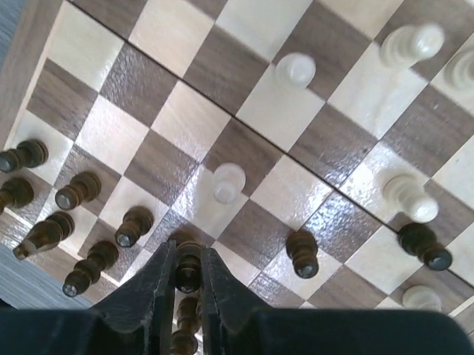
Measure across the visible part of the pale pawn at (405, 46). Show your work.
Actual span ~ 2.5 cm
Endpoints: (381, 58), (442, 30)
Span in pixels = sqrt((442 - 381)**2 + (58 - 30)**2) = 67 px
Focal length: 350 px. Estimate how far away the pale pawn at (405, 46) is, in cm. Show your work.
Distance = focal length * actual span / span in pixels = 350 * 2.5 / 67 = 13.1 cm
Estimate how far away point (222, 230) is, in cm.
18.6
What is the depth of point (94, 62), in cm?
16.7
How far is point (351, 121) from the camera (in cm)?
15.7
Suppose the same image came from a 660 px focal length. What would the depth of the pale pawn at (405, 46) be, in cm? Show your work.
Distance = focal length * actual span / span in pixels = 660 * 2.5 / 67 = 24.6 cm
